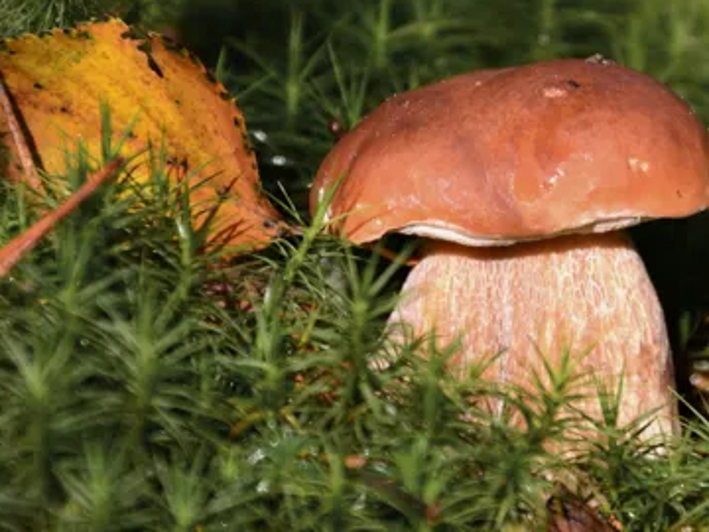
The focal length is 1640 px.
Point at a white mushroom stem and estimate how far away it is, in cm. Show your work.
Position in the image: (552, 316)
Endpoints: (412, 270), (670, 357)
Apparent size = √((670 − 412)² + (357 − 270)²) = 272 px
Real size ≈ 4.6 cm
Distance from the camera = focal length × real size / apparent size = 1640 × 4.6 / 272 = 27.7 cm
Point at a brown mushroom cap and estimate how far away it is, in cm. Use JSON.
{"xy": [520, 156], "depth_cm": 25.8}
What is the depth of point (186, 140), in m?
0.278
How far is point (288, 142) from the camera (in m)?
0.316
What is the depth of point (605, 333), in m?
0.276
